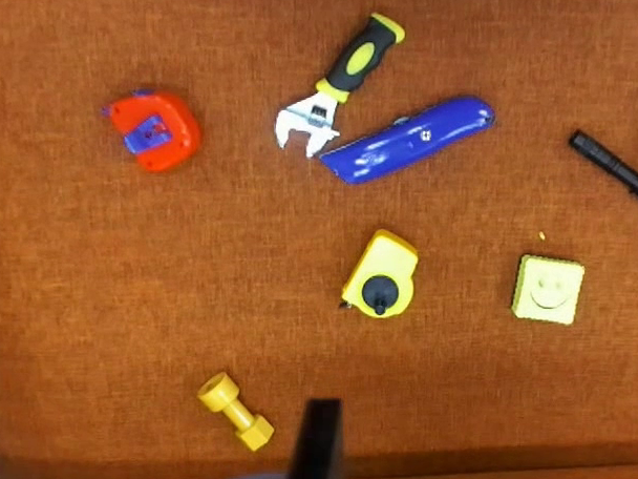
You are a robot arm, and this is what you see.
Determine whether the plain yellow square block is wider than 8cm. No.
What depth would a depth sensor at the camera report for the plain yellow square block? 64.1cm.
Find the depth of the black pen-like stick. 62.9cm.
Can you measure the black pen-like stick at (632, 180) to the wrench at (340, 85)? 24.6cm.
